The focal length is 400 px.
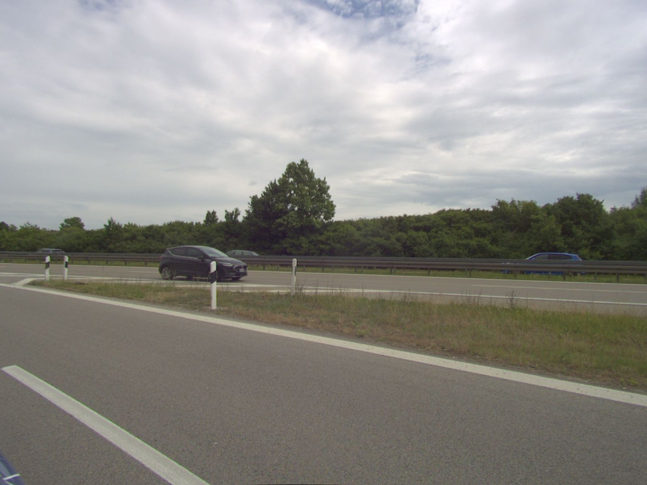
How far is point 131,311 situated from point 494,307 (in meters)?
8.04

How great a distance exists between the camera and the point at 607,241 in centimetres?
3549

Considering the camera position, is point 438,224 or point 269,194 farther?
point 269,194

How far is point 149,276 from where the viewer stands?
17109 mm

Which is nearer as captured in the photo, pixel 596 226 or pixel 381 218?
pixel 596 226

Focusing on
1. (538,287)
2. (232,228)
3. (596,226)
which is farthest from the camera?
(232,228)

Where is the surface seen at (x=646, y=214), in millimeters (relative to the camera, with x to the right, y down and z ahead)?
(30006, -2542, 39561)

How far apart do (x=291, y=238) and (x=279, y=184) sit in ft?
21.0

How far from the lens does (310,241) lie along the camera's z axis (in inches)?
1786

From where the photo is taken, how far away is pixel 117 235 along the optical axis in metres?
55.9

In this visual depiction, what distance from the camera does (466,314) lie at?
8.58m

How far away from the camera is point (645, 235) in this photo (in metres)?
34.0

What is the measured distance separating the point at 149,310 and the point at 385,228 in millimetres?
36694

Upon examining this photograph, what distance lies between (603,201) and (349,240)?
76.3 ft

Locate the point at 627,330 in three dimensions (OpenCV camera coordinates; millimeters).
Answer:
(5159, 1462, 7209)

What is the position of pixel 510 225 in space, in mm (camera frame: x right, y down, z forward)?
(18247, -1605, 40896)

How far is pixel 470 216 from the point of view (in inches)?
1670

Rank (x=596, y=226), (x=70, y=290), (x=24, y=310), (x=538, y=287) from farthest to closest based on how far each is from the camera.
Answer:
(x=596, y=226) > (x=538, y=287) > (x=70, y=290) > (x=24, y=310)

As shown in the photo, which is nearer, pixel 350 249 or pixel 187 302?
pixel 187 302

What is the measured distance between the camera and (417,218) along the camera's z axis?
4455 cm

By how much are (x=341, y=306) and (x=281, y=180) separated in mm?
41455

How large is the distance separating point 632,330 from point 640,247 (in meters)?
33.3

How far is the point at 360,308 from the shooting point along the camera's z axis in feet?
30.4
